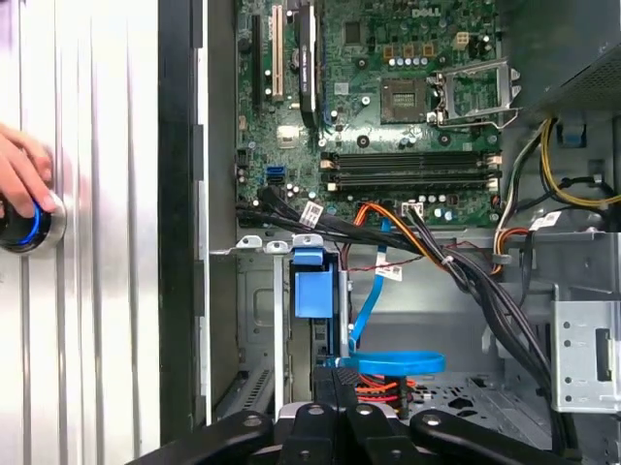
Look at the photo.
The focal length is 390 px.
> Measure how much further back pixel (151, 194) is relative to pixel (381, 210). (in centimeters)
7.4cm
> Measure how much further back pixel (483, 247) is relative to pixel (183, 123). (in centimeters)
14.5cm
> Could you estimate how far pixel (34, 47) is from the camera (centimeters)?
40.2cm
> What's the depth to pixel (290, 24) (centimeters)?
36.3cm
